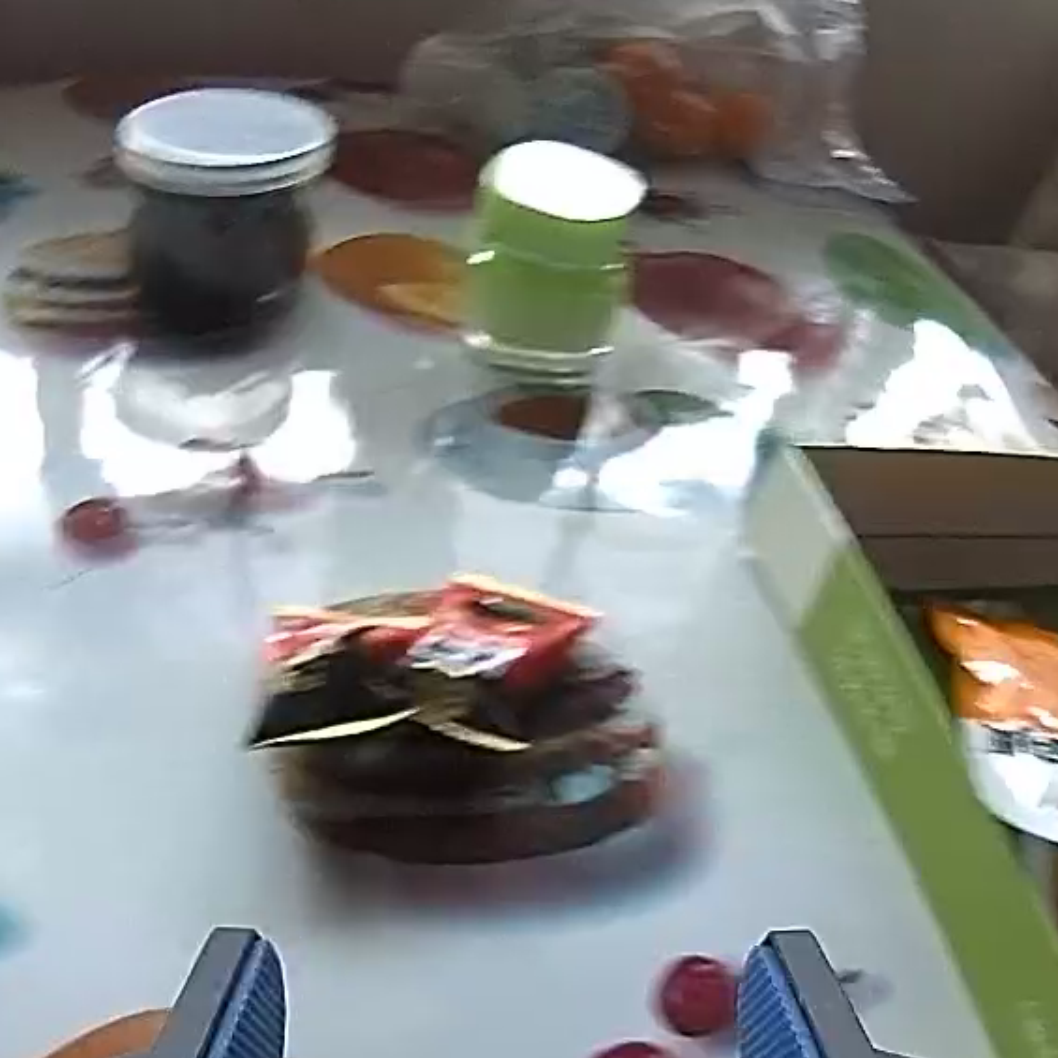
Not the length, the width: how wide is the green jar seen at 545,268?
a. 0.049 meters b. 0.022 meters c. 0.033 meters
a.
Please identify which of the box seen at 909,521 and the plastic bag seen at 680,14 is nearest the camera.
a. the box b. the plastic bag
a.
